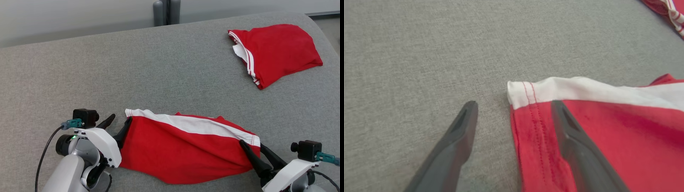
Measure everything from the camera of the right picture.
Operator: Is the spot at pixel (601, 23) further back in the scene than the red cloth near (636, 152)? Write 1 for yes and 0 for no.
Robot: 1
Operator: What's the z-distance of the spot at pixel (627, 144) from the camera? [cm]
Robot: About 13.1 cm
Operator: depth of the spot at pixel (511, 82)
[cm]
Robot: About 13.4 cm
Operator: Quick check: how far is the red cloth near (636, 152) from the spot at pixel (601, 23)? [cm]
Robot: About 16.8 cm
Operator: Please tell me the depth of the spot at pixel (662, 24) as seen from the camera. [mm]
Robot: About 285 mm
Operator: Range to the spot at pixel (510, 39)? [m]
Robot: About 0.172 m
